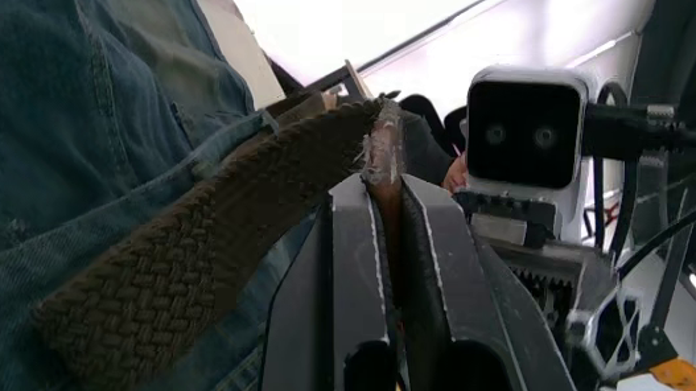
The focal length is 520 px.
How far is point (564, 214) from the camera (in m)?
0.20
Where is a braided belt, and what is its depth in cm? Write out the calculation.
Position in the image: (204, 260)
Opposite edges: (188, 191), (251, 274)
Size in pixels = √((251 − 188)² + (274 − 191)²) = 104 px
Real size ≈ 3.3 cm
Distance = focal length × real size ÷ size in pixels = 520 × 3.3 ÷ 104 = 16.5 cm
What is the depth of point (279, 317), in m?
0.07
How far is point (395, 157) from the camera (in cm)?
9.6
